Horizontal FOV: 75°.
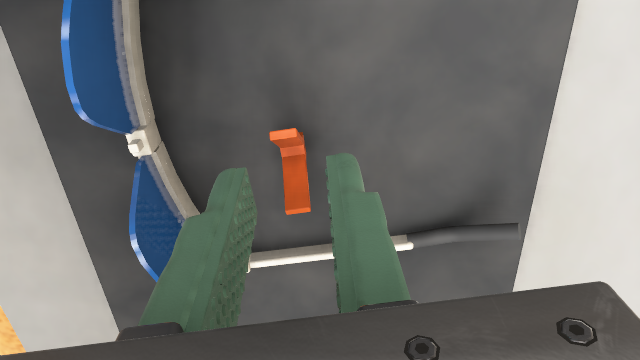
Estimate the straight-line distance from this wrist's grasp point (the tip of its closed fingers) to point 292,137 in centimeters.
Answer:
1.7

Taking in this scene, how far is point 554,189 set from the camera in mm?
203

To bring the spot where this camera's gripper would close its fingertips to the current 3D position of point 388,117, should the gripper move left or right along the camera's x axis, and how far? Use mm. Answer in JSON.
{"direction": "right", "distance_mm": 40}

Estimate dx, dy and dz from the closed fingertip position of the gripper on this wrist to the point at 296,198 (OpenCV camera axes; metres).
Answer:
(0.001, 0.006, 0.016)

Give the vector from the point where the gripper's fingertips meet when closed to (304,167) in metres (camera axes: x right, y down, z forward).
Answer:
(0.004, -0.007, 0.023)

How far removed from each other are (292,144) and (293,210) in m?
0.027

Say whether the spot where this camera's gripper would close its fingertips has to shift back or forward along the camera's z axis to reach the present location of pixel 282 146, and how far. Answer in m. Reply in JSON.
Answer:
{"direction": "forward", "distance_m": 0.020}

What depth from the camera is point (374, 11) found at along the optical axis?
6.29 inches

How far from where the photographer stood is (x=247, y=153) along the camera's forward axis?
18.6cm

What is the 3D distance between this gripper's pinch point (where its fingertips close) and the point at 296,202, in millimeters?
16

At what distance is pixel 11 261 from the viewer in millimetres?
214

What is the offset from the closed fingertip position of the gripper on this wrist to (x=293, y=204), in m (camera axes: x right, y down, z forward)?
(0.000, 0.008, 0.014)

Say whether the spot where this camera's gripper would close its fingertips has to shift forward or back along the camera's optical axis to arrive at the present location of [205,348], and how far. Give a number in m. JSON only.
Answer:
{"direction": "back", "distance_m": 0.090}

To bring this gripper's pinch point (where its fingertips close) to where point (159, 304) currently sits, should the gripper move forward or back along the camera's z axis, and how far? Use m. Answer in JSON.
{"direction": "back", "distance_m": 0.061}

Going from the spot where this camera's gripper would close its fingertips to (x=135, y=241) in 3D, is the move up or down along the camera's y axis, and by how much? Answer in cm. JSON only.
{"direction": "down", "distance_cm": 2.0}

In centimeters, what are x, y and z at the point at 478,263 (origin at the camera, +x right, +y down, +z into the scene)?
(8.3, 4.4, 22.0)

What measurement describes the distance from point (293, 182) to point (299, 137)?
21mm

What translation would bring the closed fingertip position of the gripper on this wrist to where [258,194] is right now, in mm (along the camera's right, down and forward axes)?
(-18, 5, 44)

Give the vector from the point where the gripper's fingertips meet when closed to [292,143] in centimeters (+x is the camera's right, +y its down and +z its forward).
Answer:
(0.0, -1.6, 1.5)
